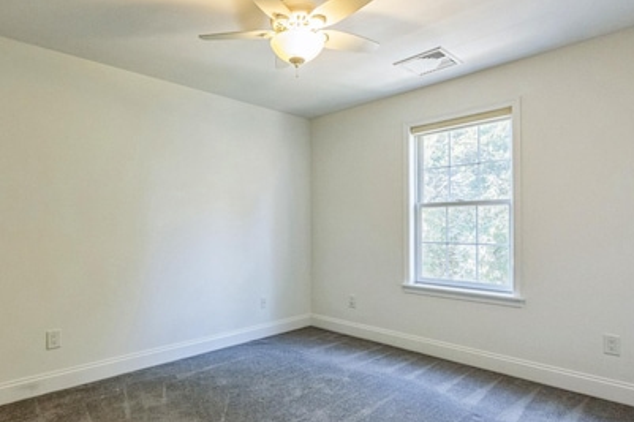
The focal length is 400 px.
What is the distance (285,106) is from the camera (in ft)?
14.0

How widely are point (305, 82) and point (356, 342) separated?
2532 millimetres

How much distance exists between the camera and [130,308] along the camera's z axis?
3153 millimetres

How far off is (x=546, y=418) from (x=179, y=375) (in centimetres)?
252

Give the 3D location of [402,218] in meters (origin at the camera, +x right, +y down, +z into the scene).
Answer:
(0.80, 0.08, 3.94)

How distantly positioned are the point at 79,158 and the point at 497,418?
3327 millimetres

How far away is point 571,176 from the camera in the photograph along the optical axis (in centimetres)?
298

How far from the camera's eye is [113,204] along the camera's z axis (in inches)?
122

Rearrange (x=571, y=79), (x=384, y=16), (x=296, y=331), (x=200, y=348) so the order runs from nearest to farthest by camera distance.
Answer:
(x=384, y=16)
(x=571, y=79)
(x=200, y=348)
(x=296, y=331)

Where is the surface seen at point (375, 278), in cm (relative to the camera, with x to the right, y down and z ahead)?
(57, 70, 414)

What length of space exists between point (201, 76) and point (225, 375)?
2435 mm

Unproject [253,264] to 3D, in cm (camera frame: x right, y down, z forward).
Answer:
(-67, 56, 410)

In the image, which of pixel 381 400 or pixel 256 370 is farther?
pixel 256 370

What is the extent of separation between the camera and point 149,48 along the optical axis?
2805 mm

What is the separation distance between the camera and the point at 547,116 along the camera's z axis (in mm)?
3090

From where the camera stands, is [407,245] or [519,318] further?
[407,245]

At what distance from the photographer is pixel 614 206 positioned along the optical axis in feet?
9.19

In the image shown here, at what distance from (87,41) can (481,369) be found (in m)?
3.83

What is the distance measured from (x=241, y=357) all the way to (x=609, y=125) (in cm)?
326

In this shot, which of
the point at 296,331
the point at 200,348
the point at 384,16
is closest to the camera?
the point at 384,16

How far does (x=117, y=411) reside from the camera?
244 cm

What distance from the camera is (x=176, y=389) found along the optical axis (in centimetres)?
280
